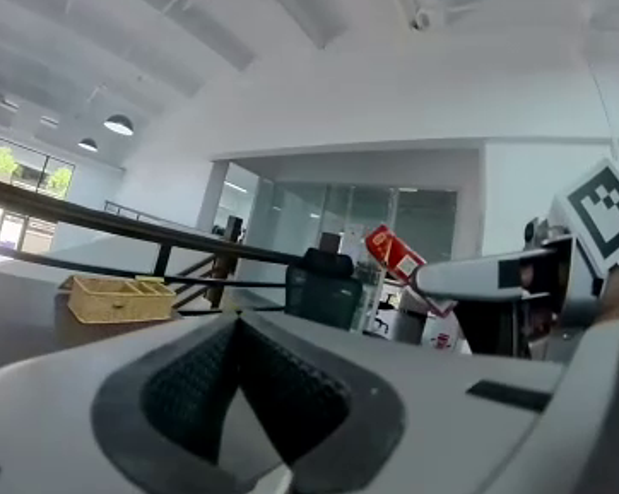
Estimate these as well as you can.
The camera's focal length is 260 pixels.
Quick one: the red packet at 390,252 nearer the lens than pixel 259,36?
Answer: yes
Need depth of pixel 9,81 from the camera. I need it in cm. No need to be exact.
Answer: 226 centimeters
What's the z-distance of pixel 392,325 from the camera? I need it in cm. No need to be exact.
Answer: 496 centimeters
